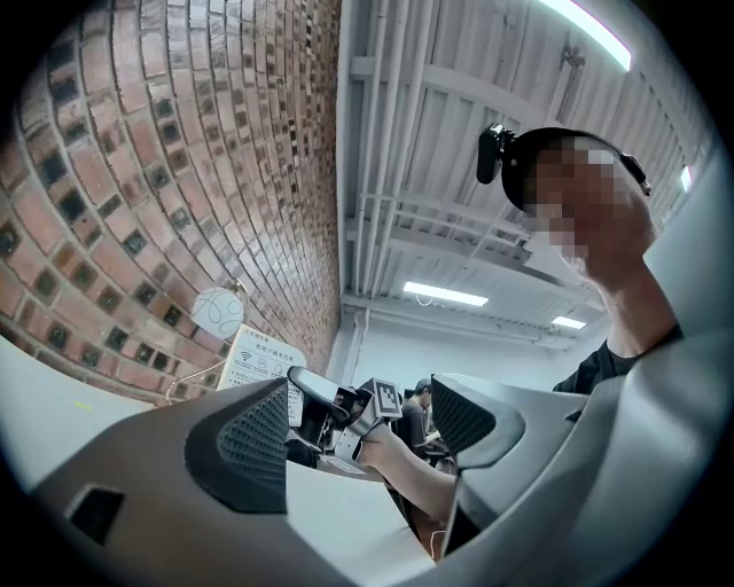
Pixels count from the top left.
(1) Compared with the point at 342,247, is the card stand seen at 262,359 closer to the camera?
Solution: yes
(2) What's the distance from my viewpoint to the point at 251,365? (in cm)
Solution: 20.0
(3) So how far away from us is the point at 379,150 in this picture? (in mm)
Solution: 1179
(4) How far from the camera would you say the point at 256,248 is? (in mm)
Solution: 609
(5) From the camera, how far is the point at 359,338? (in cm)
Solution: 302.7
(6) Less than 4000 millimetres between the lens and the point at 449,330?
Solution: yes
